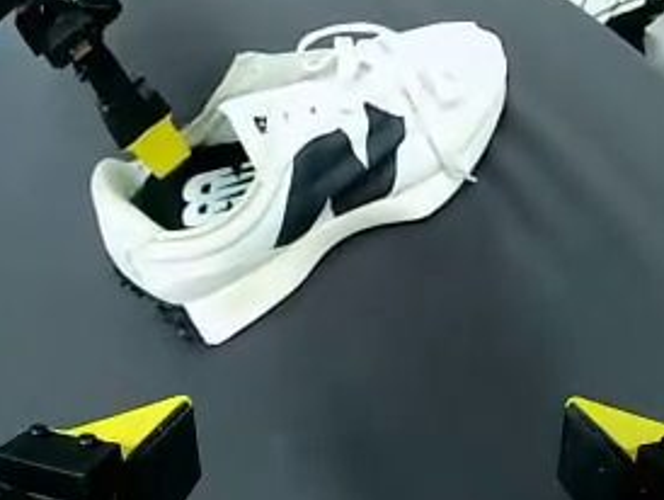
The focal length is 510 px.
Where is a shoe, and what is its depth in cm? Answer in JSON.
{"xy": [333, 141], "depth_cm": 26.5}
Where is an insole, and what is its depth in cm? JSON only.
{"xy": [182, 200], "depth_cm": 27.0}
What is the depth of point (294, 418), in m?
0.267
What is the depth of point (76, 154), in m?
0.410
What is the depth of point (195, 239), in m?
0.246
